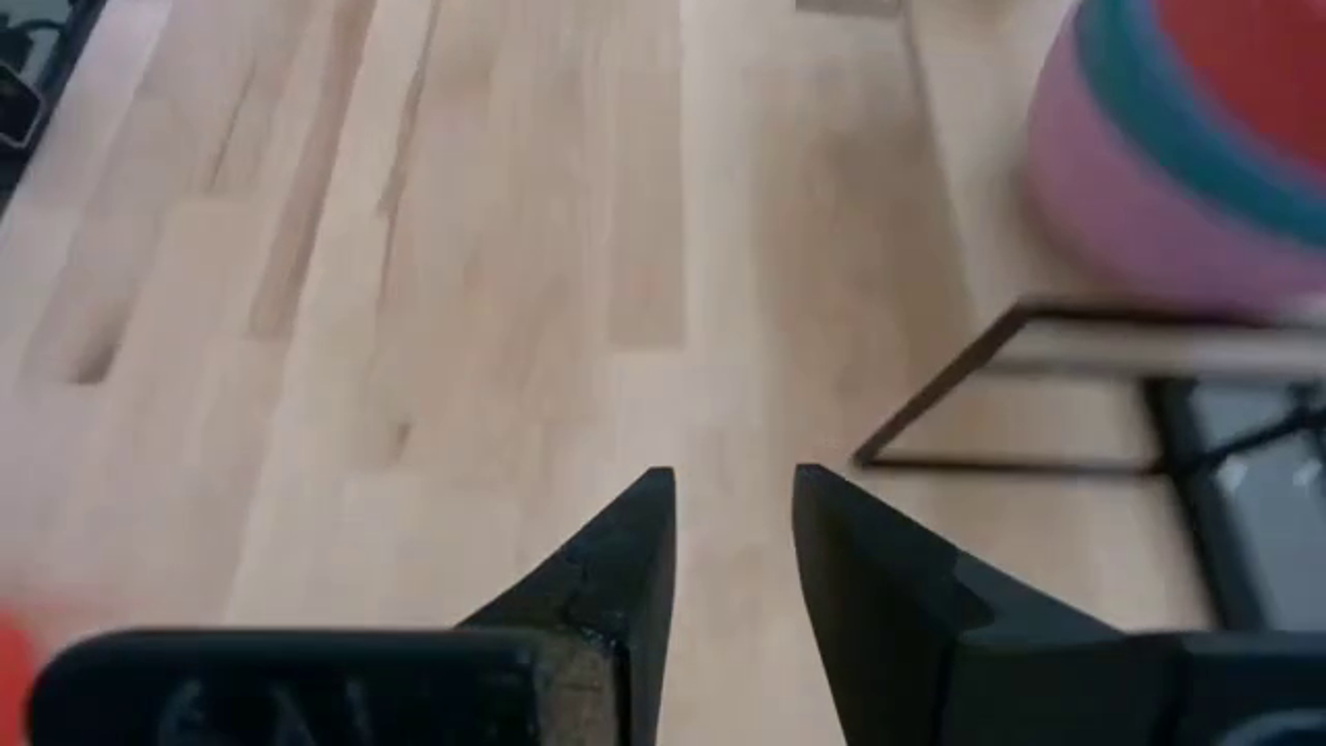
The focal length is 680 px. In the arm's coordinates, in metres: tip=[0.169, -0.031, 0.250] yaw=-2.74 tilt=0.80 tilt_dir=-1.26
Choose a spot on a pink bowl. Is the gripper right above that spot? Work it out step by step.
Pink bowl: pixel (1182, 251)
Going straight down, the gripper lands at: (632, 633)
Error right in the picture ~ 0.168 m
Error up in the picture ~ 0.104 m
Picture right, in the arm's axes = (cos(yaw), sin(yaw)) = (cos(-2.74), sin(-2.74)) = (-0.920, -0.391)
Picture up, in the arm's axes = (-sin(yaw), cos(yaw)) = (0.391, -0.920)
Move = error right * picture right + error up * picture up = 0.168 * (-0.920, -0.391) + 0.104 * (0.391, -0.920) = (-0.114, -0.161) m
New position = tip + move = (0.169, -0.031) + (-0.114, -0.161) = (0.055, -0.192) m
Distance to move = sqrt((-0.114)**2 + (-0.161)**2) = 0.197 m
Lined up (within 0.02 m)? 0.197 >= 0.02, so no
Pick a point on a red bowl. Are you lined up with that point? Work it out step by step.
Red bowl: pixel (1250, 42)
Going straight down, the gripper lands at: (632, 633)
Error right in the picture ~ 0.145 m
Error up in the picture ~ 0.125 m
Picture right, in the arm's axes = (cos(yaw), sin(yaw)) = (cos(-2.74), sin(-2.74)) = (-0.920, -0.391)
Picture up, in the arm's axes = (-sin(yaw), cos(yaw)) = (0.391, -0.920)
Move = error right * picture right + error up * picture up = 0.145 * (-0.920, -0.391) + 0.125 * (0.391, -0.920) = (-0.085, -0.172) m
New position = tip + move = (0.169, -0.031) + (-0.085, -0.172) = (0.084, -0.203) m
Distance to move = sqrt((-0.085)**2 + (-0.172)**2) = 0.192 m
Lined up (within 0.02 m)? 0.192 >= 0.02, so no
